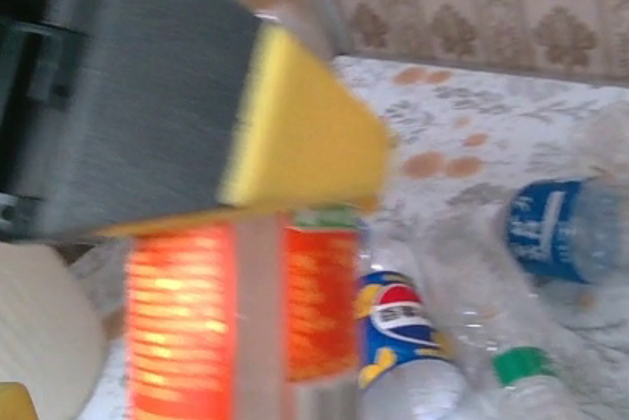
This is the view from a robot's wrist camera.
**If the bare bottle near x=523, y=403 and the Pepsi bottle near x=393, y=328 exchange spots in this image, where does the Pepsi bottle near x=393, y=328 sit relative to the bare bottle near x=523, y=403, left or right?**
right

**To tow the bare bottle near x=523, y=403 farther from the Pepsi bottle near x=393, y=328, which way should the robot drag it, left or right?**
right

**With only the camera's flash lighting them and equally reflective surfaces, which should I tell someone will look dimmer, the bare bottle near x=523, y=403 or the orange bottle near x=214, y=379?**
the bare bottle

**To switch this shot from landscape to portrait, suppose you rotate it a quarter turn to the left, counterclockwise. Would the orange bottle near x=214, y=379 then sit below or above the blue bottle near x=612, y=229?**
below

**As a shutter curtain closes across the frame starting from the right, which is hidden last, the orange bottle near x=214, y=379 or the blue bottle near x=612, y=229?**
the orange bottle

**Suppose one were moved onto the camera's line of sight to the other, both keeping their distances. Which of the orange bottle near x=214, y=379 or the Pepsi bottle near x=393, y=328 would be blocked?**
the Pepsi bottle

